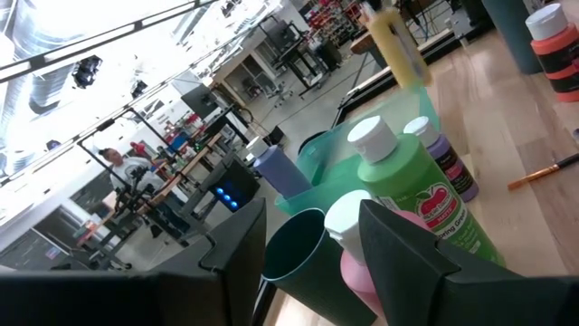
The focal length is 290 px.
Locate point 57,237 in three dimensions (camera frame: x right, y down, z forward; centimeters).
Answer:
(-274.1, 83.6, 339.0)

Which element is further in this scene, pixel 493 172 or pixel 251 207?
pixel 493 172

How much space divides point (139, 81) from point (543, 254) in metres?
4.645

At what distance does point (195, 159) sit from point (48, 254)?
6.854 ft

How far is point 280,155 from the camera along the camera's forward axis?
0.446m

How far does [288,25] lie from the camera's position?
4696mm

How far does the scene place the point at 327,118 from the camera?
3.584 meters

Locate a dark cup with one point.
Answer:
[294, 258]

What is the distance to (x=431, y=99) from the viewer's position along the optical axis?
53.4 cm

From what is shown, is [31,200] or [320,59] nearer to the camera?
[31,200]

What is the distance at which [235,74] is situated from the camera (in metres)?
4.776

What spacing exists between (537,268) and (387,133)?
0.155 m

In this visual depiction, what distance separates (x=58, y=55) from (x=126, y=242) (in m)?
2.110

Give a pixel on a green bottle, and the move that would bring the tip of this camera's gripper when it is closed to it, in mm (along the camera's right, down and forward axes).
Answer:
(408, 196), offset (67, 1, 82)

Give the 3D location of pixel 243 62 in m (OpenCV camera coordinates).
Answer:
(-0.790, -1.718, 4.830)

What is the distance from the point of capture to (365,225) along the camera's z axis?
0.100m

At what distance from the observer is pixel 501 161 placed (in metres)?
0.313

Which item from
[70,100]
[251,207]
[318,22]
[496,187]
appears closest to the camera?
[251,207]

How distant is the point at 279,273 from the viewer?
0.288 m

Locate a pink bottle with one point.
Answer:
[356, 249]
